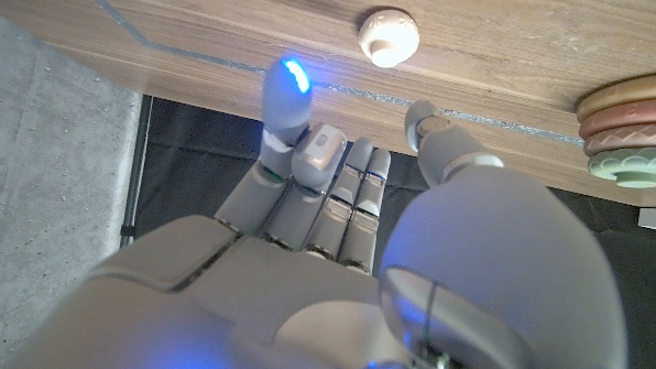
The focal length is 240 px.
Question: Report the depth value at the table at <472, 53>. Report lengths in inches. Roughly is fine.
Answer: 9 inches

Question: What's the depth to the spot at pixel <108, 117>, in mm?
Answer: 548 millimetres

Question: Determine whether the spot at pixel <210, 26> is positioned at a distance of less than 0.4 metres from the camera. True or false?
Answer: True

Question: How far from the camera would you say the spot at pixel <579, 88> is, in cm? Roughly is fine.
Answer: 23 centimetres

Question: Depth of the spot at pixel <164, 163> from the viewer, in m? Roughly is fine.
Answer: 0.63 metres

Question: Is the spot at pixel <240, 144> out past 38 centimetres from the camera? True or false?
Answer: True

